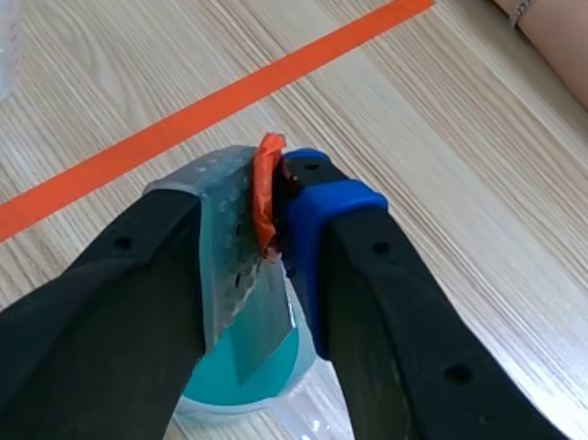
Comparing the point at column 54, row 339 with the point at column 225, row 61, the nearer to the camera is the point at column 54, row 339.
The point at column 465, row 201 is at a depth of 0.417 m.
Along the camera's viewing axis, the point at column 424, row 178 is 0.419 m out.
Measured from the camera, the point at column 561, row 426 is 0.367 m away.
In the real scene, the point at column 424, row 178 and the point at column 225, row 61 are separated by 0.155 m, point to point.
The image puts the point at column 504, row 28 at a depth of 0.485 m.
